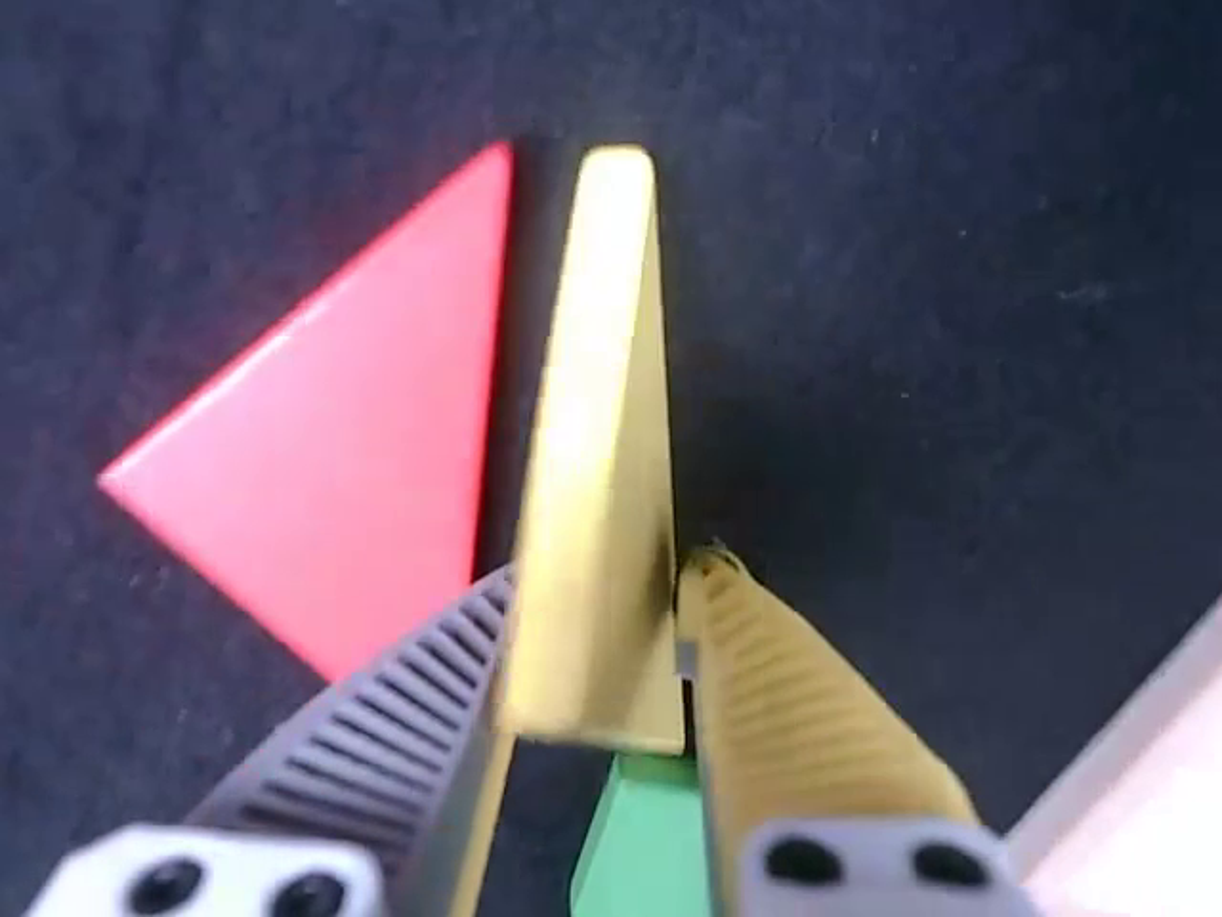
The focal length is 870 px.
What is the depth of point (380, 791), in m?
0.084
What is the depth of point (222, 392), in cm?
11.1
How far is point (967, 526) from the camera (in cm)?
12.4
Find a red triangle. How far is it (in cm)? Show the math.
Location: (312, 478)
Edge pixels: (298, 308), (476, 517)
Apparent size = sqrt((476 - 298)^2 + (517 - 308)^2) = 275 px
Actual size ≈ 3.6 cm
Depth = focal length * actual size / apparent size = 870 * 3.6 / 275 = 11.4 cm
